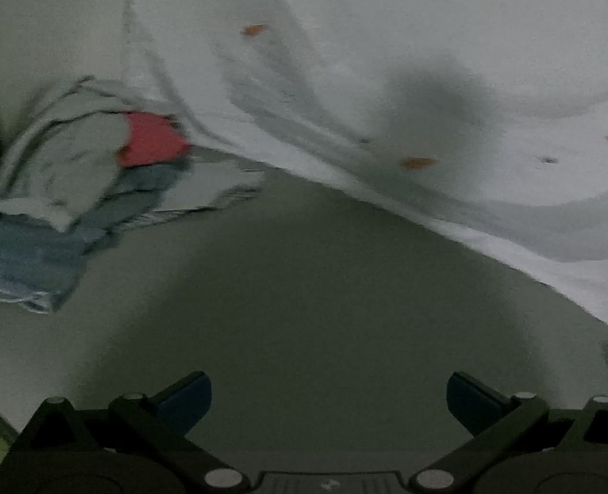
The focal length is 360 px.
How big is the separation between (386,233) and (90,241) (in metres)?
0.554

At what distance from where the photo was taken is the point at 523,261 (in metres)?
0.758

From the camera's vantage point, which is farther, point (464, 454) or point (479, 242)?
point (479, 242)

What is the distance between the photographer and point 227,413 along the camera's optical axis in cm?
34.5

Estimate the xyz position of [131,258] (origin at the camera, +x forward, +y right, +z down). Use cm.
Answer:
(49.9, -26.2, 1.1)

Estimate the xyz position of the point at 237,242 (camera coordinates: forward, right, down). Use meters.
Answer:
(0.590, -0.111, -0.009)

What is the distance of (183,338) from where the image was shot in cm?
41.1

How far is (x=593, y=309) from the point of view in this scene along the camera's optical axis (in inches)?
27.96

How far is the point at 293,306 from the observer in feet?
1.640

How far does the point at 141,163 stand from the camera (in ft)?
1.865

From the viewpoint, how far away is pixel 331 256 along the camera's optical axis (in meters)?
0.620

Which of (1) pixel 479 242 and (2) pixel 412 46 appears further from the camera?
(1) pixel 479 242

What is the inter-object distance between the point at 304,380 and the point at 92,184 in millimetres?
453

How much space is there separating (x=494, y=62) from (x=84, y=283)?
2.765 feet

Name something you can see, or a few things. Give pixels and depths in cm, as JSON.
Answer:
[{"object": "carrot-print sheet", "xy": [425, 62], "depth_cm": 66.0}, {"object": "grey table", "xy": [310, 287], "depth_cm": 54.3}]

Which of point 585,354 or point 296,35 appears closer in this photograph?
point 585,354

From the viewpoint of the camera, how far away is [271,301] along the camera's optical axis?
1.630ft

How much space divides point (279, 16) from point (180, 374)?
76.3 cm
